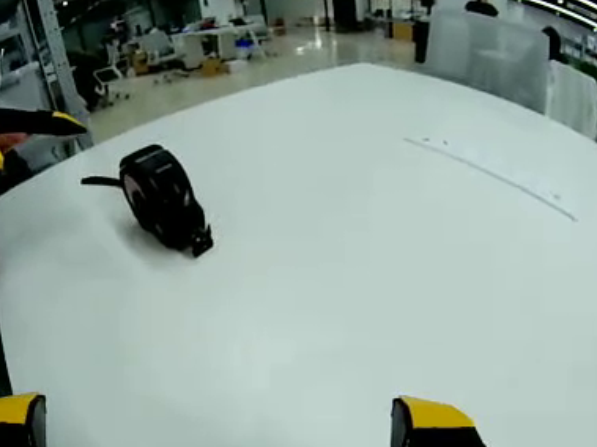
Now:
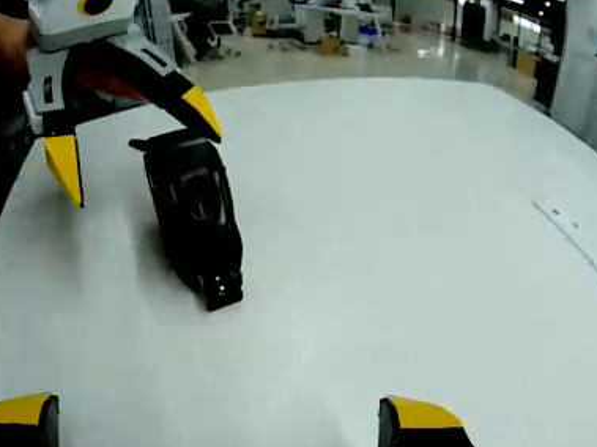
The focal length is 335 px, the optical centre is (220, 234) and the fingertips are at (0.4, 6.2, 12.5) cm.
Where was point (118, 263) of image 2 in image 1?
[115, 258]
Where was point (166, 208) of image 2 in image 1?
[148, 198]
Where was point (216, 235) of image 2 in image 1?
[186, 209]
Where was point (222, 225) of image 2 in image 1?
[187, 204]
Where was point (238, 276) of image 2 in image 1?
[206, 230]
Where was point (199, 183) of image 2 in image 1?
[169, 172]
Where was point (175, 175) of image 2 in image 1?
[152, 171]
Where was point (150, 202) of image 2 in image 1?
[126, 207]
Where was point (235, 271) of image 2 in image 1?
[202, 227]
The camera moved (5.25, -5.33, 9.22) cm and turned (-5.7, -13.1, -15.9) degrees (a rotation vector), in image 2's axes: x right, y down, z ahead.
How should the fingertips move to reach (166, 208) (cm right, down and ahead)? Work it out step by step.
Same point in image 1: (148, 198)
Lens distortion: small
With the camera's turn undone = (148, 198) rotated by (5.7, 13.1, 15.9) degrees = (241, 157)
Shift in x = 241 - 166 = 75 px
Pixels from centre = 241 - 220 = 21 px
Depth = (focal length × move right - pixels from centre × move ahead) / shift = (335 × 5.25 - 21 × 9.22) / 75 = (1758.75 - 193.62) / 75 = 1565.13 / 75 = 20.9 cm
Right of the camera = (x - centre x) × depth / focal length = (166 - 220) × 20.9 / 335 = -3.4 cm
Down from the camera = (y - centre y) × depth / focal length = (208 - 234) × 20.9 / 335 = -1.6 cm
Offset = (right, down, depth) - fingertips = (-3.4, -1.6, 20.9) - (0.4, 6.2, 12.5) = (-3.8, -7.8, 8.4) cm
Would the fingertips close on that exact spot? no
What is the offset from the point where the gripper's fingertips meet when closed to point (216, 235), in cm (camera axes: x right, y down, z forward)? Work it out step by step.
Same point in image 1: (186, 209)
Lens distortion: small
With the camera's turn undone = (186, 209) rotated by (5.7, 13.1, 15.9) degrees = (275, 177)
Shift in x = 275 - 216 = 59 px
Pixels from centre = 275 - 220 = 55 px
Depth = (focal length × move right - pixels from centre × move ahead) / shift = (335 × 5.25 - 55 × 9.22) / 59 = (1758.75 - 507.1) / 59 = 1251.65 / 59 = 21.2 cm
Right of the camera = (x - centre x) × depth / focal length = (216 - 220) × 21.2 / 335 = -0.3 cm
Down from the camera = (y - centre y) × depth / focal length = (235 - 234) × 21.2 / 335 = 0.1 cm
Offset = (right, down, depth) - fingertips = (-0.3, 0.1, 21.2) - (0.4, 6.2, 12.5) = (-0.7, -6.1, 8.7) cm
Would the fingertips close on that exact spot? no
